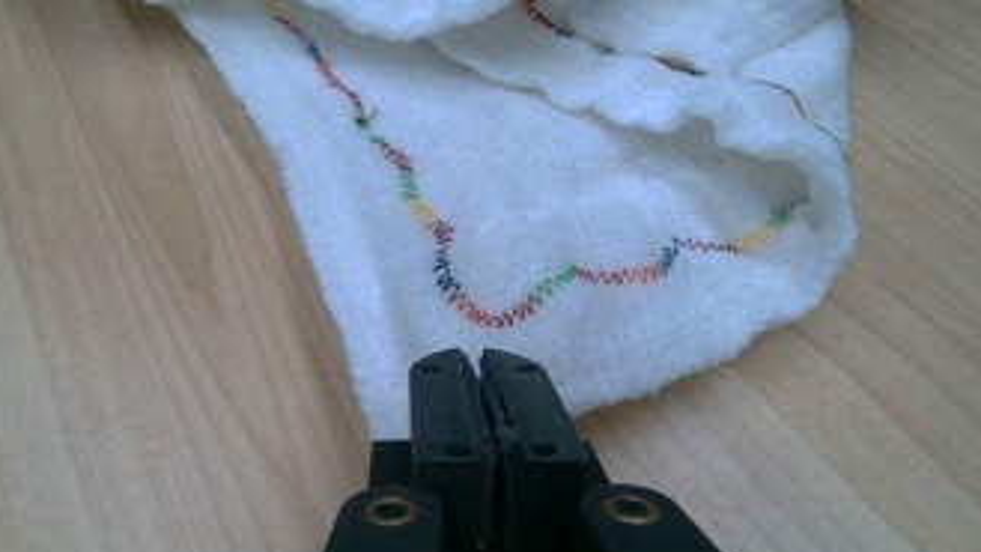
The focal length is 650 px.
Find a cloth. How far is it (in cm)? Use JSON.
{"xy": [568, 177], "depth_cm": 15.3}
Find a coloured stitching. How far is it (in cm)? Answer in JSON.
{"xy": [636, 276], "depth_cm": 13.1}
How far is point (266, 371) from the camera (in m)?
0.14
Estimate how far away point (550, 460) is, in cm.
7.3
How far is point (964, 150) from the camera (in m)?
0.17
